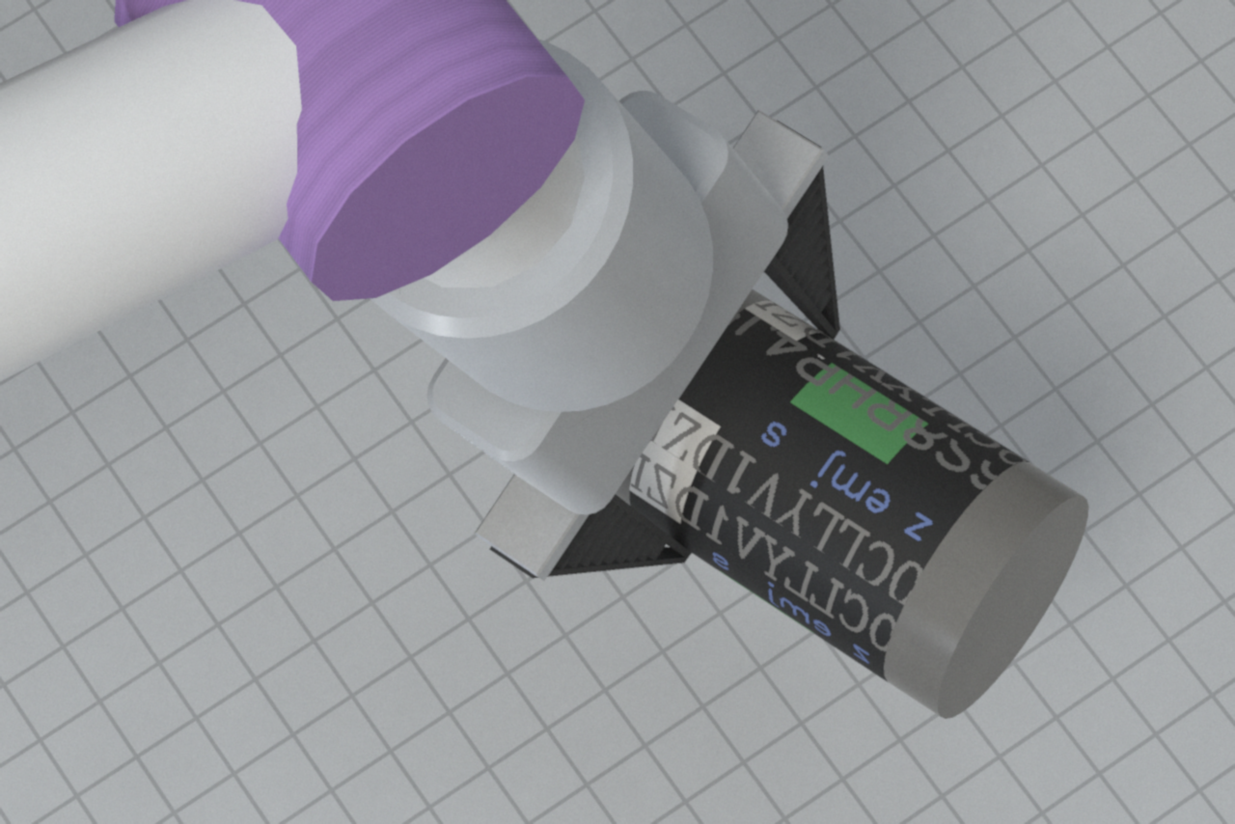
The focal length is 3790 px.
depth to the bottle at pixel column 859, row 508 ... 33.7 inches
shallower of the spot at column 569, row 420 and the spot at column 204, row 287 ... The spot at column 569, row 420
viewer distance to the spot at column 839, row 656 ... 42.1 inches
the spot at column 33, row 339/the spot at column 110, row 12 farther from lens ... The spot at column 110, row 12
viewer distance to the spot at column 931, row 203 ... 44.0 inches
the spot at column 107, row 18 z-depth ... 45.2 inches
